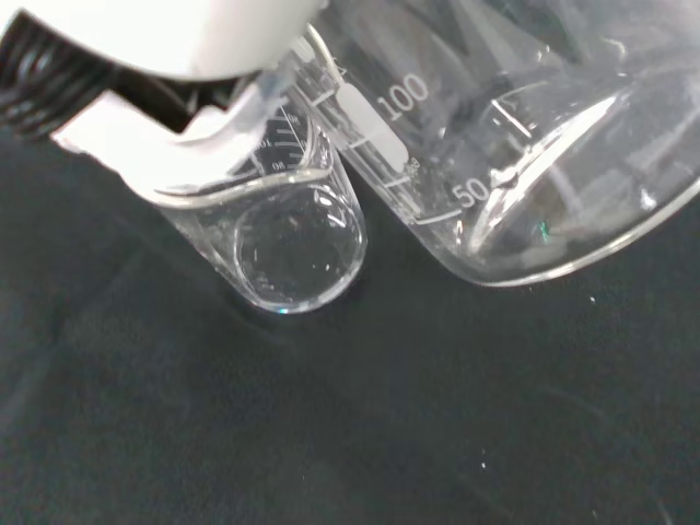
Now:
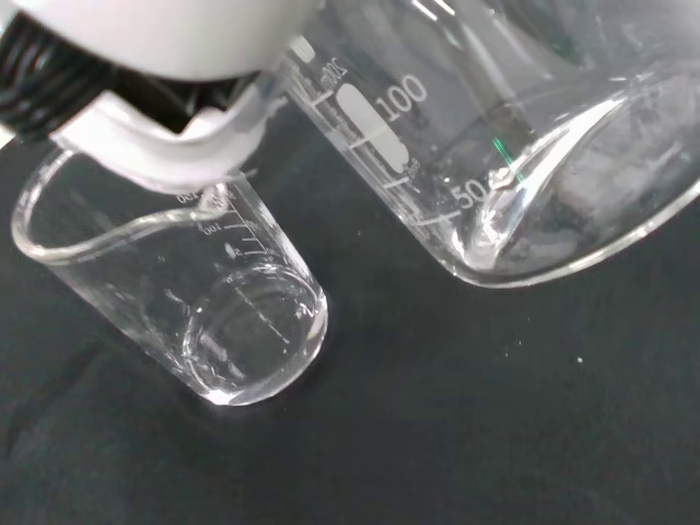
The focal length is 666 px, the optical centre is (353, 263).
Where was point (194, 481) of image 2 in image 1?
[253, 378]
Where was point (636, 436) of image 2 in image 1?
[635, 366]
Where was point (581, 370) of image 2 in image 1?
[594, 306]
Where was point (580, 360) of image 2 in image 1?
[592, 299]
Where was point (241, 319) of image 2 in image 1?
[304, 247]
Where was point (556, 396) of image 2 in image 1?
[572, 327]
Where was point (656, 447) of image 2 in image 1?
[651, 376]
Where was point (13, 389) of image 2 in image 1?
[49, 278]
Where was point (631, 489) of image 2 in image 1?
[629, 407]
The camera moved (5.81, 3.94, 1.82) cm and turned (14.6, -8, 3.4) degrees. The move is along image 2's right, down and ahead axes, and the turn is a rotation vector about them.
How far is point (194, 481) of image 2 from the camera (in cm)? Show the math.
Same point in image 1: (253, 378)
Lens distortion: small
With the camera's turn undone = (253, 378) rotated by (-14.6, 8, -3.4) degrees = (356, 566)
Parallax in x = 356 - 194 = 162 px
Pixels from centre = 356 - 353 = 3 px
Depth = (focal length × move right - pixels from centre × move ahead) / parallax = (666 × 5.81 - 3 × 1.82) / 162 = (3869.46 - 5.46) / 162 = 3864 / 162 = 23.9 cm
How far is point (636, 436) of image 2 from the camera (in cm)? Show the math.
Same point in image 1: (635, 366)
Lens distortion: small
With the camera's turn undone = (635, 366) rotated by (-14.6, 8, -3.4) degrees = (793, 544)
Parallax in x = 793 - 636 = 157 px
Pixels from centre = 793 - 353 = 440 px
Depth = (focal length × move right - pixels from centre × move ahead) / parallax = (666 × 5.81 - 440 × 1.82) / 157 = (3869.46 - 800.8) / 157 = 3068.66 / 157 = 19.5 cm
